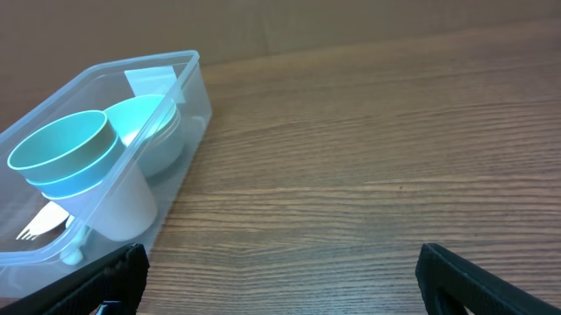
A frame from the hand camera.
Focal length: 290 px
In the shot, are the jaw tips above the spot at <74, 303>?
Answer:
yes
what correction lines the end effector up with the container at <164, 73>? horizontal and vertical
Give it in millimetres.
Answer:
172 millimetres left, then 8 millimetres up
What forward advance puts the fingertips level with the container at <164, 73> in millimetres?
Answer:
about 362 millimetres
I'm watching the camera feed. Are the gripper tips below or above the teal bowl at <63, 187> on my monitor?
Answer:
below
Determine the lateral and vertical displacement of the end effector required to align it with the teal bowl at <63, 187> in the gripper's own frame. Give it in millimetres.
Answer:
170 millimetres left, then 44 millimetres down
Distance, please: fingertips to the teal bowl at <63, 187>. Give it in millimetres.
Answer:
about 211 millimetres
